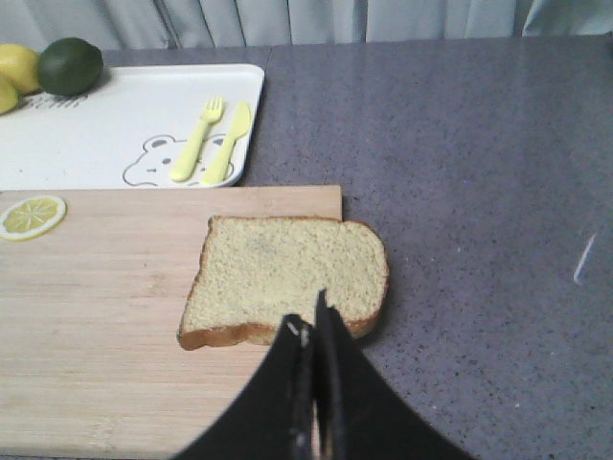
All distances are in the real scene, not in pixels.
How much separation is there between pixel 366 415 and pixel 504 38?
72.7 cm

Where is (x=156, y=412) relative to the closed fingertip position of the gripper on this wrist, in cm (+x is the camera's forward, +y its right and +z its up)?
(17.7, -9.4, -8.7)

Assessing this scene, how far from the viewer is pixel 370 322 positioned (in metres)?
0.311

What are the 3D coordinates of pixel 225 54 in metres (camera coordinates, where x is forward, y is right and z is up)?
(0.708, -0.117, 0.246)

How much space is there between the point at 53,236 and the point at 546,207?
0.434 m

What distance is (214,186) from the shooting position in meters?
0.455

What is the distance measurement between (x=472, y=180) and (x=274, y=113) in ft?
0.812

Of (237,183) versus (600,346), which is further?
(237,183)

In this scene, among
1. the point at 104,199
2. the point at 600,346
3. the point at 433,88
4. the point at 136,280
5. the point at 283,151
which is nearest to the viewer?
the point at 600,346

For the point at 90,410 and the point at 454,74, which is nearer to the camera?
the point at 90,410

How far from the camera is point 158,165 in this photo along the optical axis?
502mm

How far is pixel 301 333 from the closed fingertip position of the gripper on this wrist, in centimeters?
1.9

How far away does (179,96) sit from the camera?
1.999 feet

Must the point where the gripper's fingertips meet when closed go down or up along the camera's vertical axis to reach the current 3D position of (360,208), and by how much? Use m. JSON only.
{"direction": "up", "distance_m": 0.042}

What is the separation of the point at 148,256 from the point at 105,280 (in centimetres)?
3.7

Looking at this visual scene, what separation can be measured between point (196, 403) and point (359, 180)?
0.260 metres

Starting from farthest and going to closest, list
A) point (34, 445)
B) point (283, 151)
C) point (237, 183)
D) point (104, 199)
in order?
point (283, 151)
point (237, 183)
point (104, 199)
point (34, 445)

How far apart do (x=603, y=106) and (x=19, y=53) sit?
707 mm

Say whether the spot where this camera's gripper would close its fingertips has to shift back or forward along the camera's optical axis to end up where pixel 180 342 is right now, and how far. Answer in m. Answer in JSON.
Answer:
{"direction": "forward", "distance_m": 0.200}

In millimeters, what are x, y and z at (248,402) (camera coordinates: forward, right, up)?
(76, -9, -29)

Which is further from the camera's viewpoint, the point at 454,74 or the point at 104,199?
the point at 454,74

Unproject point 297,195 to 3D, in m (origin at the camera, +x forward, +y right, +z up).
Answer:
(0.433, -0.006, 0.022)

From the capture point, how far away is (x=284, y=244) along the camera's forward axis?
367 millimetres

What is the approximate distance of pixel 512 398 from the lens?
0.983 ft

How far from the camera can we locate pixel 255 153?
0.513 meters

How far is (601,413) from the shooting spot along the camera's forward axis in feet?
0.947

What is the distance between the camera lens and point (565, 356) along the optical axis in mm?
318
